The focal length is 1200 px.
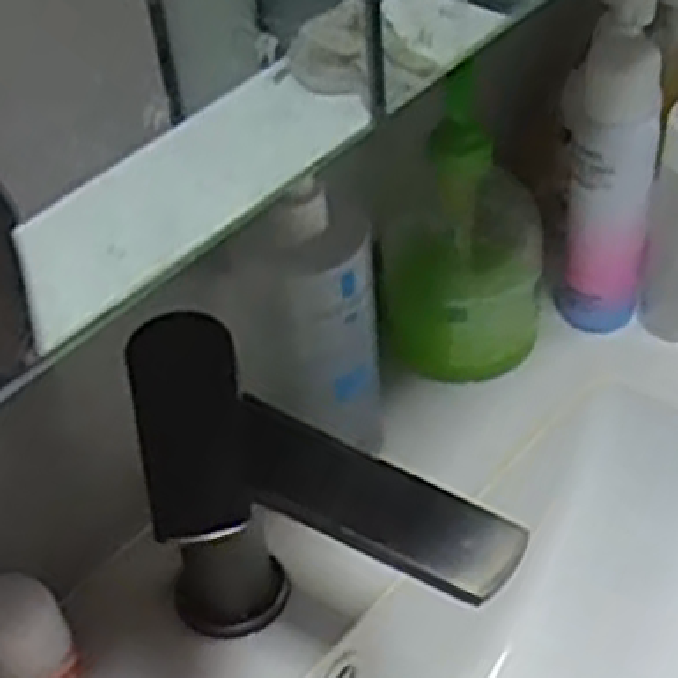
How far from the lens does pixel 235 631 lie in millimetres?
552

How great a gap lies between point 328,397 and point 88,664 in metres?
0.17

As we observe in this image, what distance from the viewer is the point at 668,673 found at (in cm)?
60.8

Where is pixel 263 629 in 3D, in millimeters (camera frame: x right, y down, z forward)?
(-36, 136, 555)

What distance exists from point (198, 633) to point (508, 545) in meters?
0.19

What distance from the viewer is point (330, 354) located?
0.57 metres

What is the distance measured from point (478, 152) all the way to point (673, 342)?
0.17 meters

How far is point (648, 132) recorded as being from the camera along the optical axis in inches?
24.15

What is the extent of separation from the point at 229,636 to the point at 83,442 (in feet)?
0.38

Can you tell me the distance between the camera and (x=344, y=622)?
560 millimetres

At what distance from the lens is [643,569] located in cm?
62.3

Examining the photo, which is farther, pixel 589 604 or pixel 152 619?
pixel 589 604

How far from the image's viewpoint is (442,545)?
1.391 ft

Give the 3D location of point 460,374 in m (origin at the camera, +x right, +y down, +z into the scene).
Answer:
(0.067, 0.020, 0.661)

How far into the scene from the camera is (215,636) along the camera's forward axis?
55.0 centimetres

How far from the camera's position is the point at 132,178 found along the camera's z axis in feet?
2.60

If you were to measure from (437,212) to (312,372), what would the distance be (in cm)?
15.3

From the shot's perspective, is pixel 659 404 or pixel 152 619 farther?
pixel 659 404

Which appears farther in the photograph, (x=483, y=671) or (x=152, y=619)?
(x=483, y=671)

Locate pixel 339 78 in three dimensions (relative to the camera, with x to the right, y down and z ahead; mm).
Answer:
(2, -185, 921)

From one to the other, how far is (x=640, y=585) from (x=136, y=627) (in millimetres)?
265
